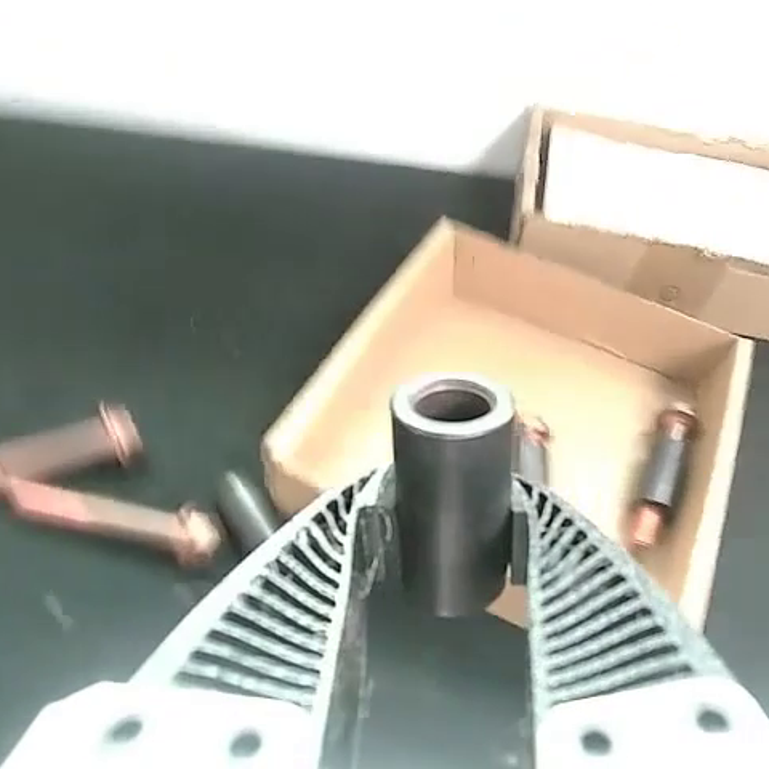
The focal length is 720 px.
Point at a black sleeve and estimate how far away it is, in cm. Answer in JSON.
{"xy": [454, 463], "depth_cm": 11.0}
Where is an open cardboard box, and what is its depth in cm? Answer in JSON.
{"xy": [713, 457], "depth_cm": 28.9}
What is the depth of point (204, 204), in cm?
39.5
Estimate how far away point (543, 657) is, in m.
0.09
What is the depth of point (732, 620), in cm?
28.8
